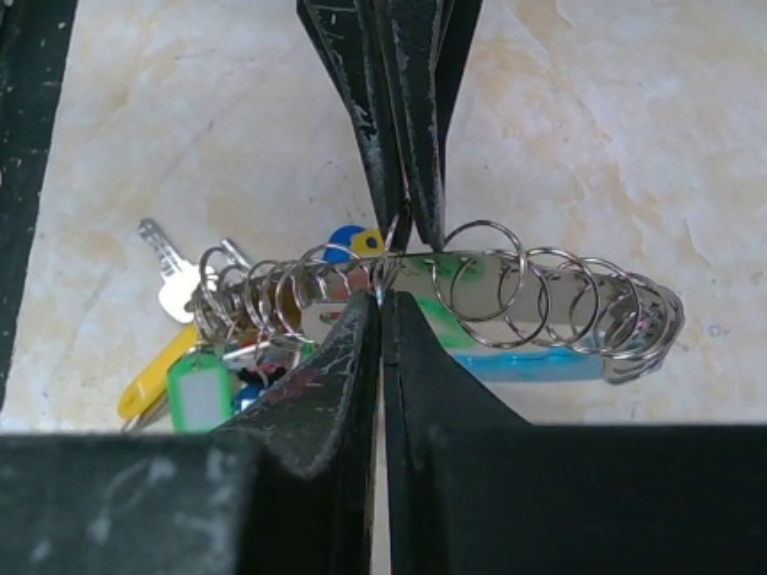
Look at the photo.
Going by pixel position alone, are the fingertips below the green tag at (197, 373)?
No.
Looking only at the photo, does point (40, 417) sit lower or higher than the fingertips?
In the photo, point (40, 417) appears lower than the fingertips.
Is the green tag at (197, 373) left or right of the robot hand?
Left, judging by the image.
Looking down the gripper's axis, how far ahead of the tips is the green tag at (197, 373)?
Roughly 0.033 m.
